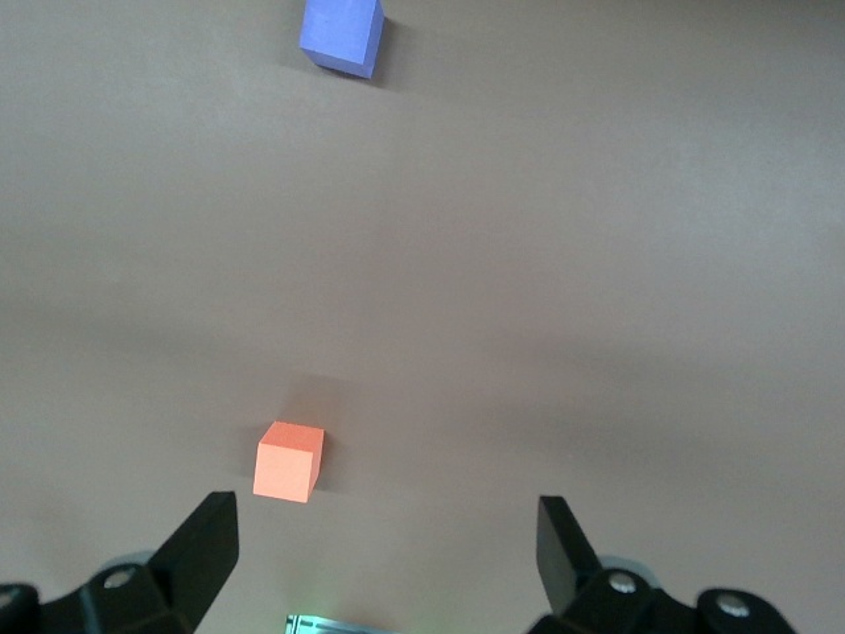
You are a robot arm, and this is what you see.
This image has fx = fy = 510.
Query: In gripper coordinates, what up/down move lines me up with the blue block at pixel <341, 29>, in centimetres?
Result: For the arm to point straight at the blue block at pixel <341, 29>, its up/down shift in the gripper's frame is 28.0 centimetres up.
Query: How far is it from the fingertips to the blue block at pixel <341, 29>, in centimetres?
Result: The gap from the gripper tips to the blue block at pixel <341, 29> is around 42.9 centimetres.
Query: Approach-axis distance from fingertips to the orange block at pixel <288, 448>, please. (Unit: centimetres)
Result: The forward offset of the orange block at pixel <288, 448> from the gripper's fingertips along the tool axis is 38.0 centimetres.
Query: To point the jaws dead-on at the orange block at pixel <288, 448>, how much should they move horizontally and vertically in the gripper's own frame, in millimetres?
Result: In the gripper frame, pointing the fingers straight at the orange block at pixel <288, 448> calls for a shift of 135 millimetres to the left and 126 millimetres down.
